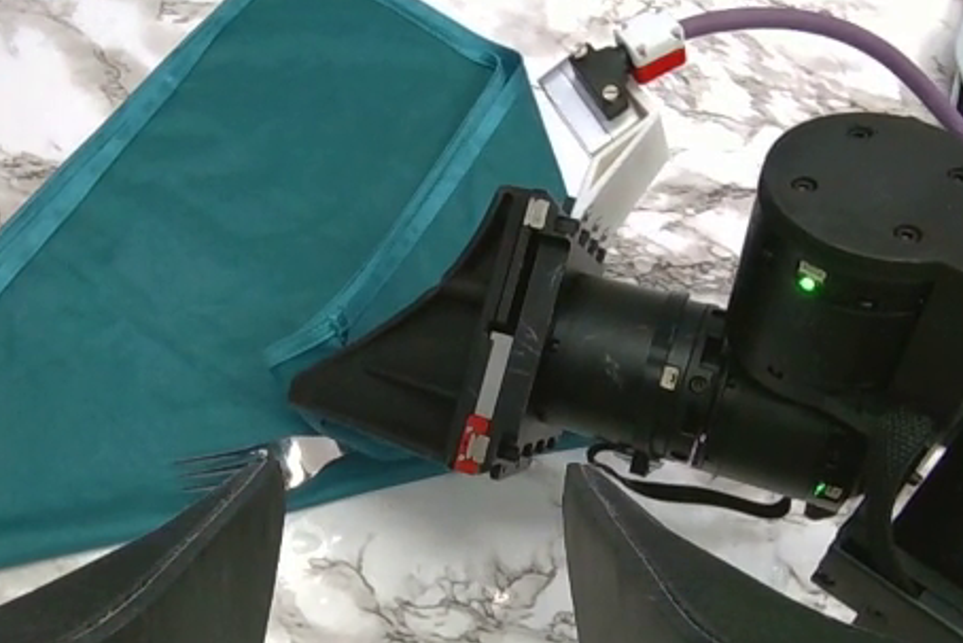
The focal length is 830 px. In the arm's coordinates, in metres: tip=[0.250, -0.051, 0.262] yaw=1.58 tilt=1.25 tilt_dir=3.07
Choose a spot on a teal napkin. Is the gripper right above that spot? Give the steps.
Teal napkin: pixel (155, 266)
Going straight down, the gripper lands at: (315, 614)
Offset right in the picture ≈ -0.088 m
Offset up in the picture ≈ 0.164 m
Picture right, in the arm's axes = (cos(yaw), sin(yaw)) = (cos(1.58), sin(1.58)) = (-0.009, 1.000)
Picture up, in the arm's axes = (-sin(yaw), cos(yaw)) = (-1.000, -0.009)
Move = offset right × picture right + offset up × picture up = -0.088 × (-0.009, 1.000) + 0.164 × (-1.000, -0.009) = (-0.163, -0.089) m
Goal = tip + move = (0.250, -0.051) + (-0.163, -0.089) = (0.087, -0.140) m
Distance to move = √((-0.163)² + (-0.089)²) = 0.186 m
Lined up (within 0.02 m)? 0.186 ≥ 0.02, so no
